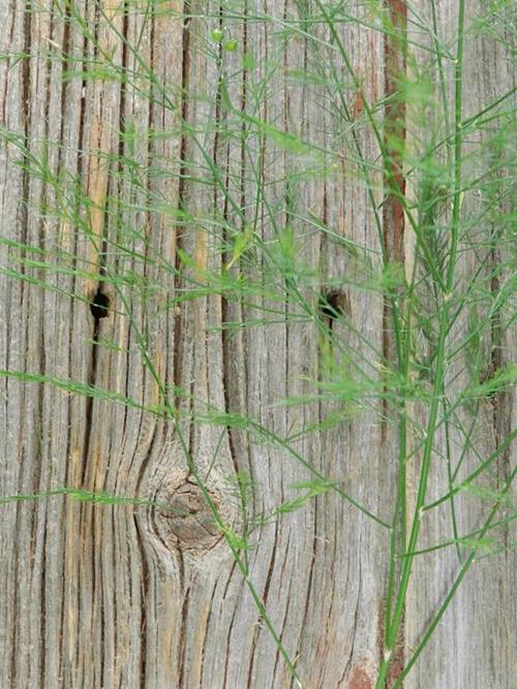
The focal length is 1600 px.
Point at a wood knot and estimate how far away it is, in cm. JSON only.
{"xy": [187, 517], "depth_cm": 54.3}
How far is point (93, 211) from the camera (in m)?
0.553
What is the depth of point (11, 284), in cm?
55.2
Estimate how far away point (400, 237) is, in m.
0.560
